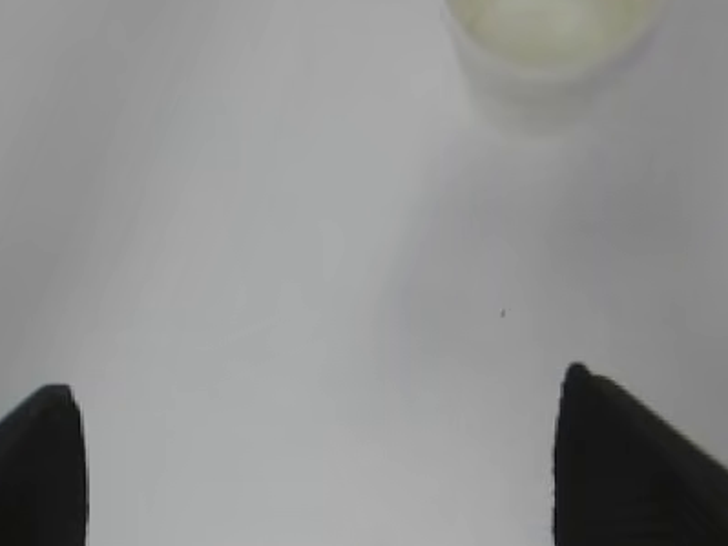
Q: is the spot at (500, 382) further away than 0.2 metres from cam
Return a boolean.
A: true
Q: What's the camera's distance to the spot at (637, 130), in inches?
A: 14.2 inches
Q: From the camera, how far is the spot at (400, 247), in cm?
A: 36.0 centimetres
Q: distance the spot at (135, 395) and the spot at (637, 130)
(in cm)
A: 22.7 centimetres
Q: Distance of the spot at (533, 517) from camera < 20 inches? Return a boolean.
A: true
